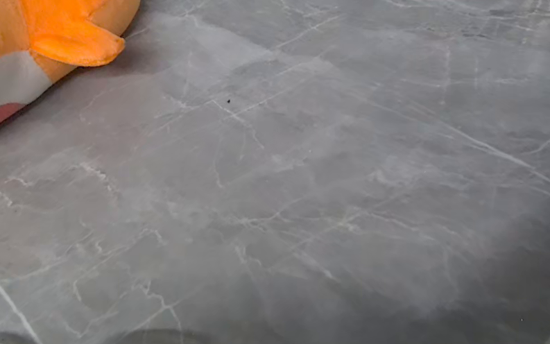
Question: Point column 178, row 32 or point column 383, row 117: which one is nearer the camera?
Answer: point column 383, row 117

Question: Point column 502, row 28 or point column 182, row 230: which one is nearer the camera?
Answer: point column 182, row 230

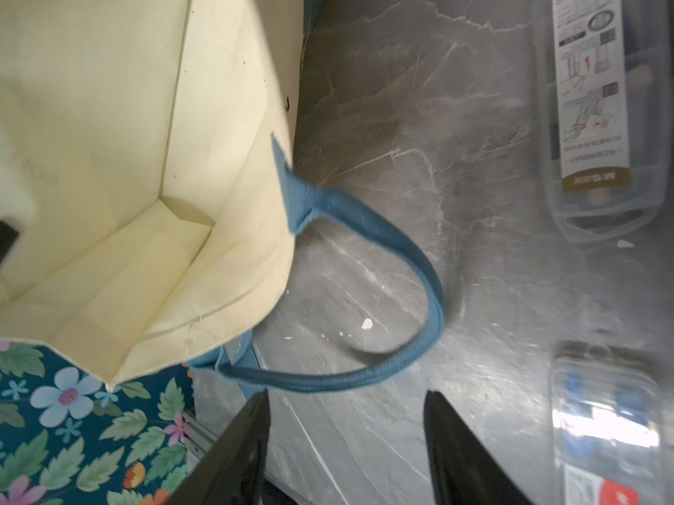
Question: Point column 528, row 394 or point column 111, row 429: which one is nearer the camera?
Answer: point column 528, row 394

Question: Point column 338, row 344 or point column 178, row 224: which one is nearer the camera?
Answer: point column 338, row 344

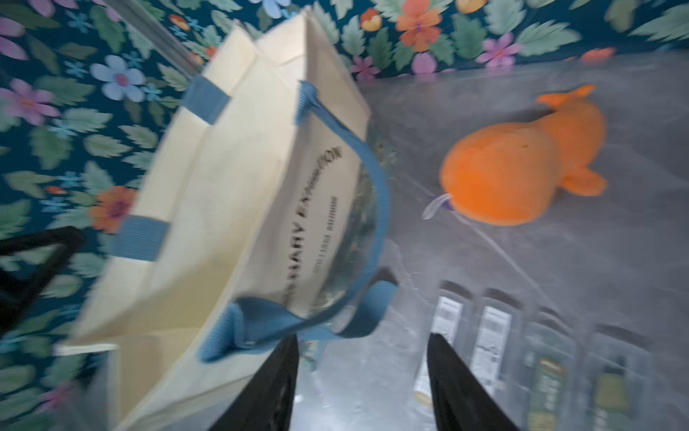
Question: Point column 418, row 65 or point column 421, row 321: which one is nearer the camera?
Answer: point column 421, row 321

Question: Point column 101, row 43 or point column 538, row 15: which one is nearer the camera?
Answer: point column 538, row 15

